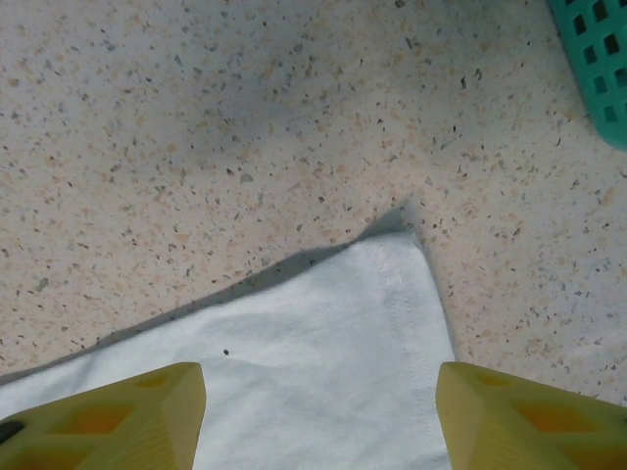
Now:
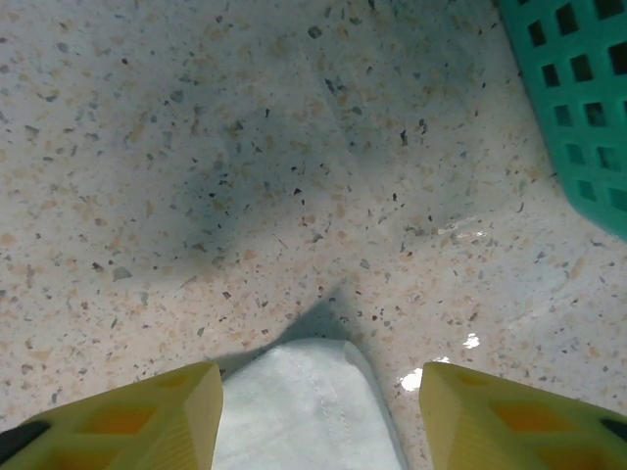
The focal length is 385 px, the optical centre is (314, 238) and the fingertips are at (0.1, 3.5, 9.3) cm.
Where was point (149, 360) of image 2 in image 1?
[258, 248]
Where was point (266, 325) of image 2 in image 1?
[350, 226]
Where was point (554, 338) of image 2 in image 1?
[587, 256]
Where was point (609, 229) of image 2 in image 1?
out of view
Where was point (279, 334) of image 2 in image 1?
[359, 234]
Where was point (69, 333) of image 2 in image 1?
[204, 222]
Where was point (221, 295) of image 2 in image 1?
[317, 199]
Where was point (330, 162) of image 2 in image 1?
[406, 99]
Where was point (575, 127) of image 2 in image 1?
[599, 61]
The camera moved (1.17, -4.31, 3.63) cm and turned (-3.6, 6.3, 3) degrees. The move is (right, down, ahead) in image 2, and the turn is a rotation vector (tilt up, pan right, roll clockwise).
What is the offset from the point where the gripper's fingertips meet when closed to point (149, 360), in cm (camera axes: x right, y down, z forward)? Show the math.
Same point in image 1: (258, 248)
Lens distortion: small
Corrected for the turn = (258, 248) rotated by (3.6, -6.3, -3) degrees = (214, 228)
Parallax in y = 228 − 360 = -132 px
Pixels from centre = 228 − 238 = -10 px
Depth = (focal length × move down − pixels from centre × move ahead) / parallax = (385 × (-4.31) − (-10) × 3.63) / (-132) = (-1659.35 − (-36.3)) / (-132) = -1623.05 / (-132) = 12.3 cm
Right of the camera = (x − centre x) × depth / focal length = (149 − 314) × 12.3 / 385 = -5.3 cm
Down from the camera = (y − centre y) × depth / focal length = (360 − 238) × 12.3 / 385 = 3.9 cm
Offset = (right, down, depth) − fingertips = (-5.3, 3.9, 12.3) − (0.1, 3.5, 9.3) = (-5.4, 0.4, 3.0) cm
If I closed now, would that point be between the fingertips? no
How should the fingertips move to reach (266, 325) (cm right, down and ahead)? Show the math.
Same point in image 1: (350, 226)
Lens distortion: small
Corrected for the turn = (350, 226) rotated by (3.6, -6.3, -3) degrees = (306, 201)
Parallax in y = 201 − 325 = -124 px
Pixels from centre = 201 − 238 = -37 px
Depth = (focal length × move down − pixels from centre × move ahead) / parallax = (385 × (-4.31) − (-37) × 3.63) / (-124) = (-1659.35 − (-134.31)) / (-124) = -1525.04 / (-124) = 12.3 cm
Right of the camera = (x − centre x) × depth / focal length = (266 − 314) × 12.3 / 385 = -1.5 cm
Down from the camera = (y − centre y) × depth / focal length = (325 − 238) × 12.3 / 385 = 2.8 cm
Offset = (right, down, depth) − fingertips = (-1.5, 2.8, 12.3) − (0.1, 3.5, 9.3) = (-1.6, -0.7, 3.0) cm
If I closed now, would that point be between the fingertips? no
